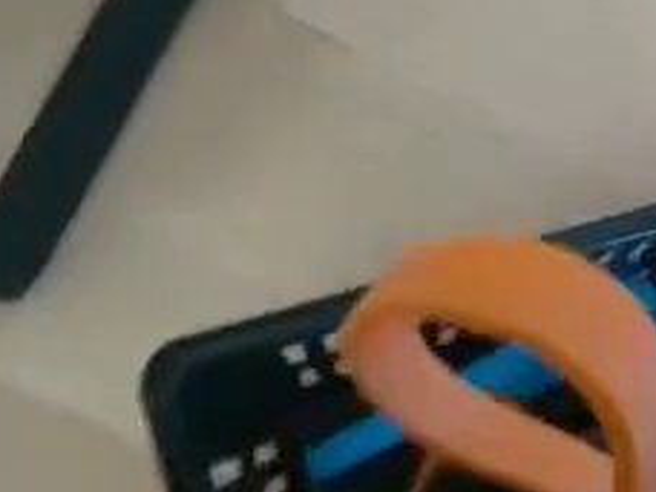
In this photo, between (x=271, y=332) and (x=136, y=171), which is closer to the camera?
(x=271, y=332)

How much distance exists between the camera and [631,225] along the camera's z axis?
15.0cm

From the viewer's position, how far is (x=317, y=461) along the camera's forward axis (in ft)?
0.606

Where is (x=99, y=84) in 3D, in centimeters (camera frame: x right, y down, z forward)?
(-4.5, -3.3, 21.1)

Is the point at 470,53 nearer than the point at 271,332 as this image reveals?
No

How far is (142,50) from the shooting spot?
0.694ft

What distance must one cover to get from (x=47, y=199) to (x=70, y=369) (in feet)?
0.114

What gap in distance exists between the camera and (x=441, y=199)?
8.13 inches

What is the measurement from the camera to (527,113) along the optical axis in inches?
8.24

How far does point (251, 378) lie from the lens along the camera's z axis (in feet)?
0.525

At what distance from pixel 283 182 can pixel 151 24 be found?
43mm

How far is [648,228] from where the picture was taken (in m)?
0.151

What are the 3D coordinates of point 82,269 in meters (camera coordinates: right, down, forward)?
(-0.048, 0.005, 0.206)

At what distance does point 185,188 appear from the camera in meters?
0.208

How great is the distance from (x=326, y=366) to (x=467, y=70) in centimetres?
8.1

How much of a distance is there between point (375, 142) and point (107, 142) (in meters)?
0.055

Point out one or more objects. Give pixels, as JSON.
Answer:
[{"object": "orange band", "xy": [542, 381]}]
